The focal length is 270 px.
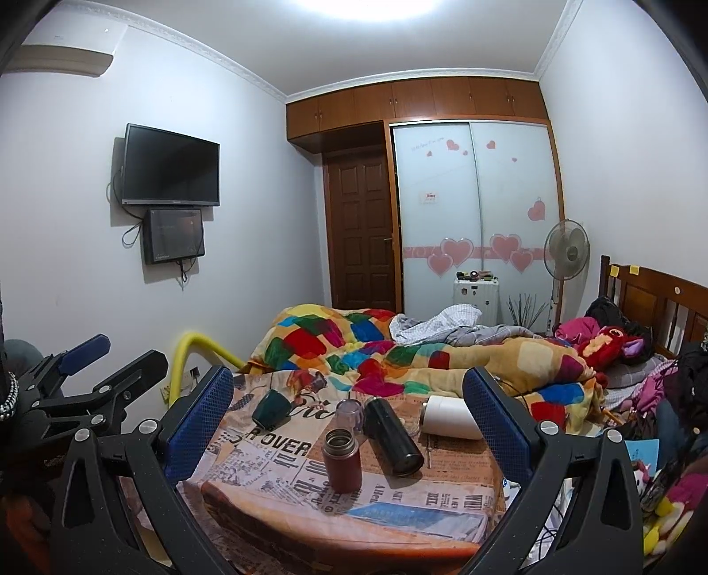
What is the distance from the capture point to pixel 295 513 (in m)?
0.349

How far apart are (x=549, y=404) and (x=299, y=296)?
8.223 ft

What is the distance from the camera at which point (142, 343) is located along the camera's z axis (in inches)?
45.14

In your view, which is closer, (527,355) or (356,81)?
(527,355)

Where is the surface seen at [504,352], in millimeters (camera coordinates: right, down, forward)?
(524, 197, 778)

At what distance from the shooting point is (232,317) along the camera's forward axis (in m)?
1.869

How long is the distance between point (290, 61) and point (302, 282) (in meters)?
2.207

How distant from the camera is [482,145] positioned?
191.0 cm

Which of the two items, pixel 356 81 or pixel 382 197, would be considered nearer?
pixel 356 81

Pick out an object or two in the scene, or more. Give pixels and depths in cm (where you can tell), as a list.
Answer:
- maroon flask (341, 460): 36.5 cm
- green cup (271, 409): 58.8 cm
- black flask (394, 438): 45.4 cm
- clear cup (350, 414)

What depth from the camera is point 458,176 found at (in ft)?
6.782

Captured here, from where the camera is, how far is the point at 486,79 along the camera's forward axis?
169.2 cm

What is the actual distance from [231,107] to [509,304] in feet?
9.336

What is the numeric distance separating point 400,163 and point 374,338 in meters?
1.692

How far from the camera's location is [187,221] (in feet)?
4.483

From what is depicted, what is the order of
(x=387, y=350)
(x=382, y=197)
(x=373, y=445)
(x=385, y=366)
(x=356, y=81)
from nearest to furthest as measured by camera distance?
1. (x=373, y=445)
2. (x=385, y=366)
3. (x=387, y=350)
4. (x=356, y=81)
5. (x=382, y=197)

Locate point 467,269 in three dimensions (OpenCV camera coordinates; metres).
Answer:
(1.059, -0.203, 2.203)

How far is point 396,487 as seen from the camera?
39.2cm
